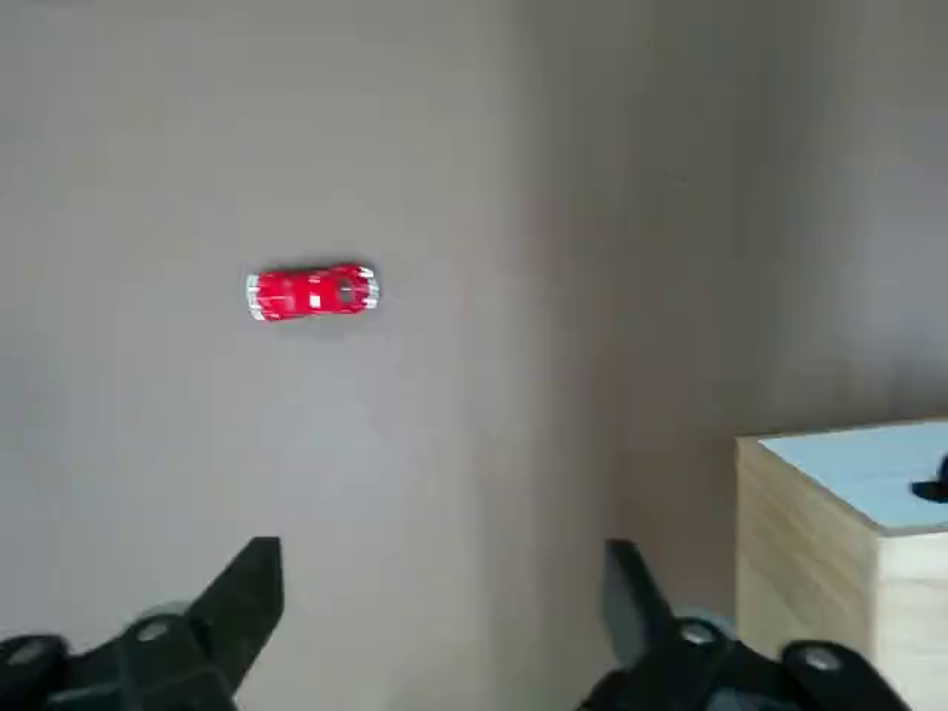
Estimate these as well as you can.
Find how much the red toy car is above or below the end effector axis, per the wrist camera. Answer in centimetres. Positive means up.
+7.2
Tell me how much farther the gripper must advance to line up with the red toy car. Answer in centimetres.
37.7
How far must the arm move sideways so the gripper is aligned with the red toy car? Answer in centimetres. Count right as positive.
-11.8
